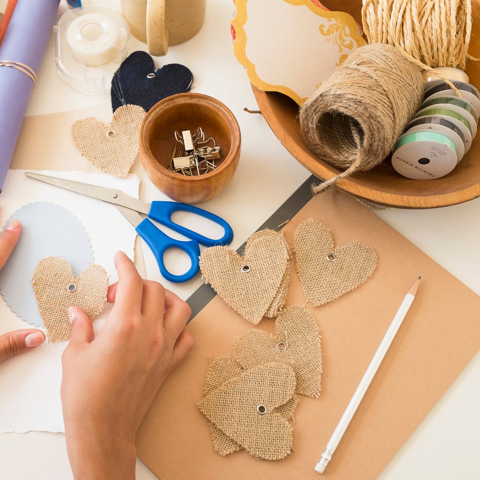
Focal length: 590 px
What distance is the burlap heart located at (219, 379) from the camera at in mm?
roughly 495 millimeters
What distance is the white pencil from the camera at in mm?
roughly 487 millimeters
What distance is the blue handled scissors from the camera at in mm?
roughly 532 millimeters
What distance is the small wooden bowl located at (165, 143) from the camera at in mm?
roughly 546 millimeters
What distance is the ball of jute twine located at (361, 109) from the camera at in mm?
roughly 449 millimeters
